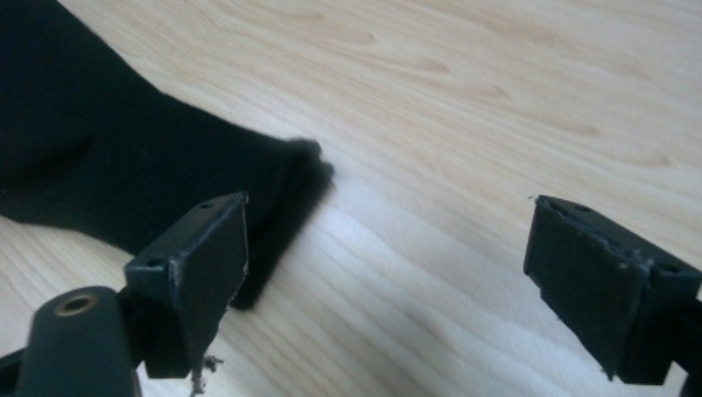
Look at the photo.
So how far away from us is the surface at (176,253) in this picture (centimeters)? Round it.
7 cm
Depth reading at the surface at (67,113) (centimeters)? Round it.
18 cm
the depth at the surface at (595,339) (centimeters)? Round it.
7 cm
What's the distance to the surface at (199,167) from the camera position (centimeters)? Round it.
16 cm
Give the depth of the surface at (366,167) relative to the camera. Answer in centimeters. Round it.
17 cm
